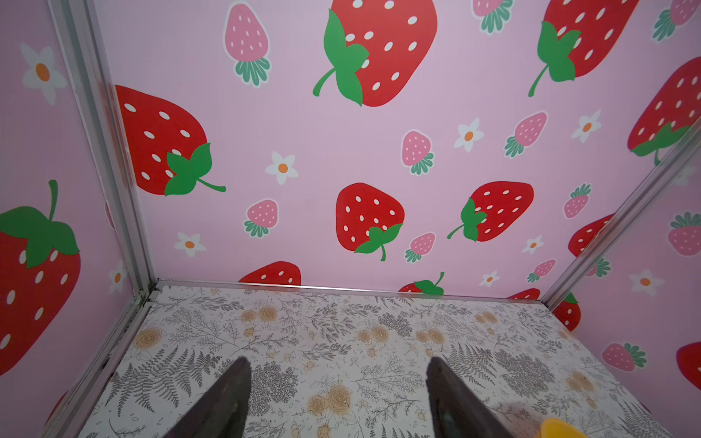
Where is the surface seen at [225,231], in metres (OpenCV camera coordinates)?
(-0.257, 0.005, 0.548)

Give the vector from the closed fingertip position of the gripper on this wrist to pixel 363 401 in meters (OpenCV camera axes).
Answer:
(0.044, 0.244, 0.355)

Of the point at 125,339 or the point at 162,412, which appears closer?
the point at 162,412

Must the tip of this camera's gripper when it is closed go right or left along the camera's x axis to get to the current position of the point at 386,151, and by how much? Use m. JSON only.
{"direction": "right", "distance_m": 0.097}

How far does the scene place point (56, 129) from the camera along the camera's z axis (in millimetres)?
332

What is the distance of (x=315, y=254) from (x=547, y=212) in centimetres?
63.1

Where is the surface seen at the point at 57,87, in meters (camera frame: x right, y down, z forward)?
(-0.381, -0.180, 0.329)

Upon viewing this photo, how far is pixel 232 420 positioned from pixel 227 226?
516mm

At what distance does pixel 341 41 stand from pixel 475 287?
72.6cm

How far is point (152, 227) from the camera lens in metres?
0.514

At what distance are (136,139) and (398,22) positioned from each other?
48.3cm

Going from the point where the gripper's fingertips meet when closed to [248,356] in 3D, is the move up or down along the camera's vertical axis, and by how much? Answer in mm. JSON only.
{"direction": "down", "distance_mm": 175}

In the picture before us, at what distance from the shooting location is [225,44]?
38.2 centimetres

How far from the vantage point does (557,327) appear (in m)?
0.733

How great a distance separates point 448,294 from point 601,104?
1.801 ft

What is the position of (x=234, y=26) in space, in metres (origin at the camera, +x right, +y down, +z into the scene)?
(-0.162, -0.289, 0.373)

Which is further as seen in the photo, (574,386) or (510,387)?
(574,386)

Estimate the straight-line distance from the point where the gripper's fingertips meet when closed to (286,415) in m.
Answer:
0.402

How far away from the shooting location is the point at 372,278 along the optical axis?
2.248 ft

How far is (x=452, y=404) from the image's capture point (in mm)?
71

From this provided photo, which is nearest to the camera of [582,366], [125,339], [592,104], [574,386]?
[125,339]

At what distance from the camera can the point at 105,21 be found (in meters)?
0.349

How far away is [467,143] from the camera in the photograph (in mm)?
524

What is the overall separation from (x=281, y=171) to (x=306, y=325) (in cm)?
31.7

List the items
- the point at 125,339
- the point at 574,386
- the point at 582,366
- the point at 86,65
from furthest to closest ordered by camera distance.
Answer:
the point at 582,366, the point at 574,386, the point at 125,339, the point at 86,65

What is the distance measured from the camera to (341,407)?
434 millimetres
